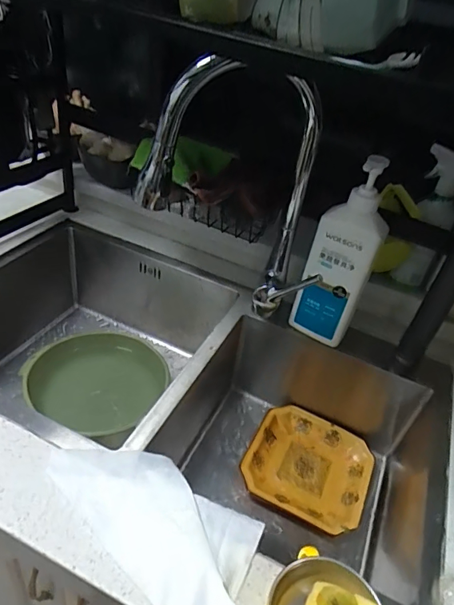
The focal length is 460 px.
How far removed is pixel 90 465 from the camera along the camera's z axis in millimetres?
515

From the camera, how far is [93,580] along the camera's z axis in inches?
16.90

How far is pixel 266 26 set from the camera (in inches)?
20.41

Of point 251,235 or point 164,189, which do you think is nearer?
point 164,189

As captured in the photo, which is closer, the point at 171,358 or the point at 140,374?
the point at 140,374

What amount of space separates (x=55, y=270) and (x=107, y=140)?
0.899ft

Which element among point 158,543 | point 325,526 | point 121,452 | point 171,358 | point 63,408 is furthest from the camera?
point 171,358

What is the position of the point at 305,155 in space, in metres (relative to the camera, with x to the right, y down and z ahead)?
(0.104, -0.194, 0.604)

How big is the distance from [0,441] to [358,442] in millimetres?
551

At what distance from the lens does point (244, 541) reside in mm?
472

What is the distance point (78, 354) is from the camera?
2.680ft

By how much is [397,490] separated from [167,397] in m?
0.42

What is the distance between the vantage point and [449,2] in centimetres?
59.0

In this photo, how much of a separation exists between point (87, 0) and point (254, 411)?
2.362 feet

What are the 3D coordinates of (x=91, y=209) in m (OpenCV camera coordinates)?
(-0.277, -0.191, 0.932)

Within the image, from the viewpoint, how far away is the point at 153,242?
909 mm

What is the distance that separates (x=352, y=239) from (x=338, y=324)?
0.14 meters

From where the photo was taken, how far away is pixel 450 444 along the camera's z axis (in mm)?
609

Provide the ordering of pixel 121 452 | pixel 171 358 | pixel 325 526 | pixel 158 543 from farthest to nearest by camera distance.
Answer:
pixel 171 358 > pixel 325 526 > pixel 121 452 > pixel 158 543

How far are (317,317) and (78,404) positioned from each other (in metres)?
0.42

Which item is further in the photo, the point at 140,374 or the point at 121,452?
the point at 140,374

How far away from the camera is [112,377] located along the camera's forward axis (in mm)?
808

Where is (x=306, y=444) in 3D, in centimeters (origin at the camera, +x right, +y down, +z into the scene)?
(13.5, 24.3, 77.8)
